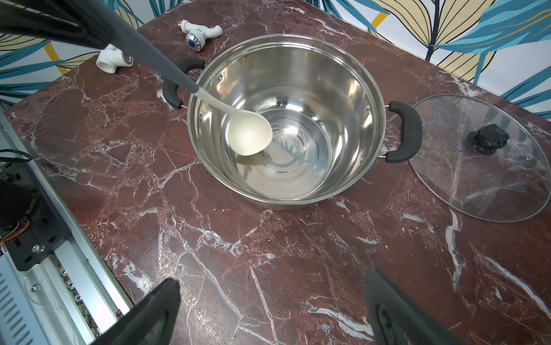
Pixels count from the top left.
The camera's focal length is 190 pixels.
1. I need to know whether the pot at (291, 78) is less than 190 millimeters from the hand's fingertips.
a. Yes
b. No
b. No
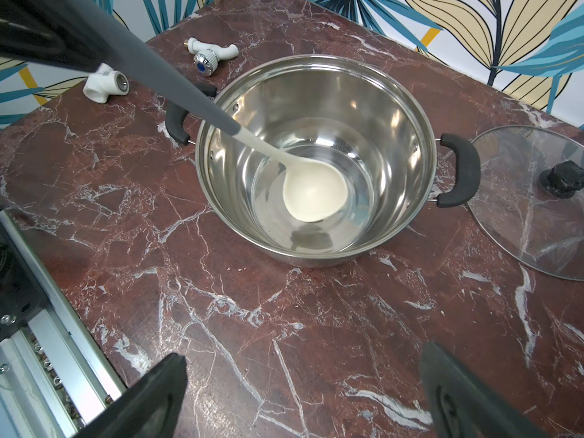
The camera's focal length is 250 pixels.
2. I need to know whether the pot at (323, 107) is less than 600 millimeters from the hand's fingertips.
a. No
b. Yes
b. Yes
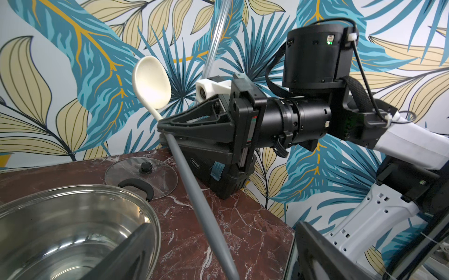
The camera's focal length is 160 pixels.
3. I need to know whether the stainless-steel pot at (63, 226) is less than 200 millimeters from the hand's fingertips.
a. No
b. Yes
a. No
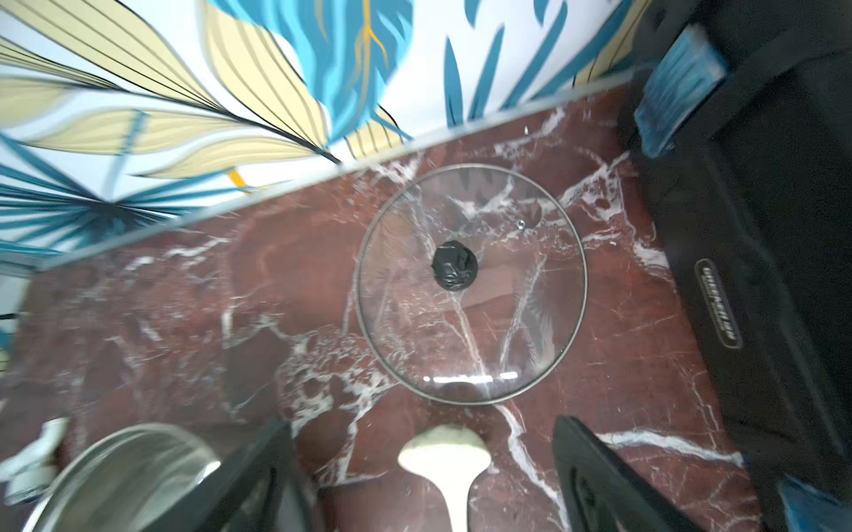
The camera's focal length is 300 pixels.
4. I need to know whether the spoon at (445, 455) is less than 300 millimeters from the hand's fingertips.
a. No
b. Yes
b. Yes
